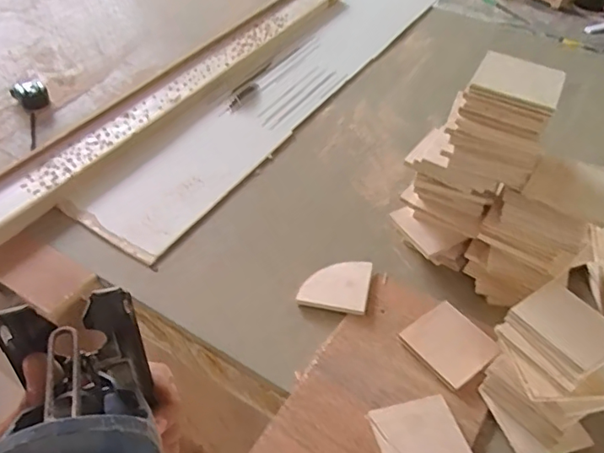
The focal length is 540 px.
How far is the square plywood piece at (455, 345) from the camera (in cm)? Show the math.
Opposite edges: (421, 316), (480, 373)
Real size ≈ 10.9 cm
Size in the image = √((480 - 421)² + (373 - 316)²) = 82 px
Depth = focal length × real size / size in the image = 540 × 10.9 / 82 = 71.8 cm
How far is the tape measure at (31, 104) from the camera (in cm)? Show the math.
Opposite edges: (13, 85), (36, 147)
Real size ≈ 13.0 cm
Size in the image = √((36 - 13)² + (147 - 85)²) = 66 px
Depth = focal length × real size / size in the image = 540 × 13.0 / 66 = 106.4 cm
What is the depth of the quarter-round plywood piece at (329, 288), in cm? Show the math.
Opposite edges: (298, 289), (369, 288)
Real size ≈ 10.7 cm
Size in the image = √((369 - 298)² + (289 - 288)²) = 71 px
Depth = focal length × real size / size in the image = 540 × 10.7 / 71 = 81.4 cm
